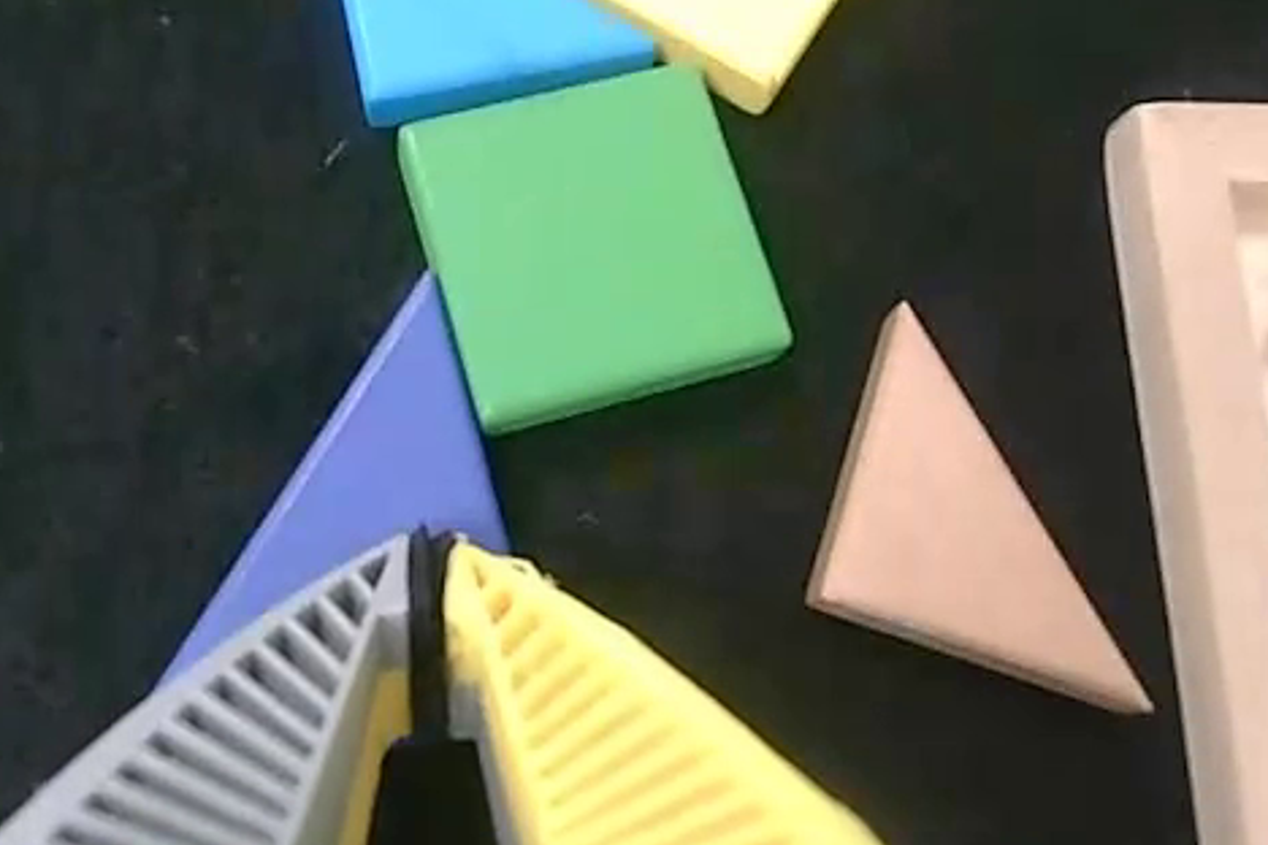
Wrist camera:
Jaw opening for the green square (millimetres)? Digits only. 35
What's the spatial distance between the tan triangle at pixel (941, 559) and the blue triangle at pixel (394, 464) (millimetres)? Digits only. 57
